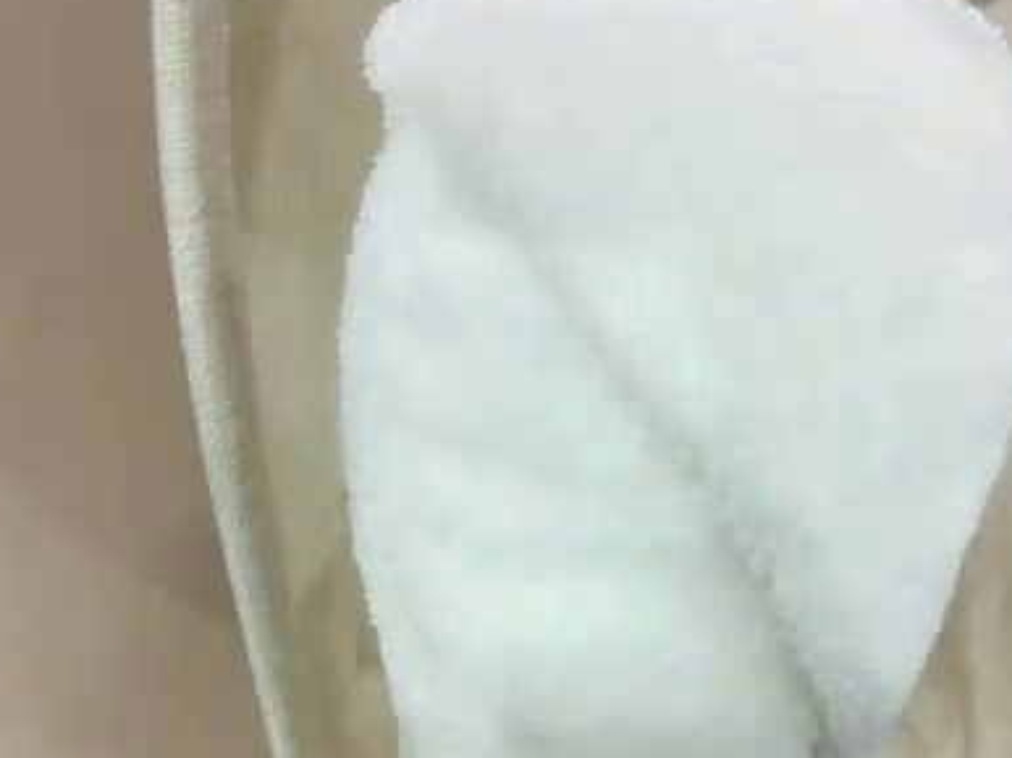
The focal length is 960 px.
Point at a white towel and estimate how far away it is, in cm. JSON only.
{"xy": [719, 229], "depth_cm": 7.7}
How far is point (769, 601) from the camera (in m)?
0.092
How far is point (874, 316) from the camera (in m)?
0.080
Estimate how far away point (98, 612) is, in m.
0.292
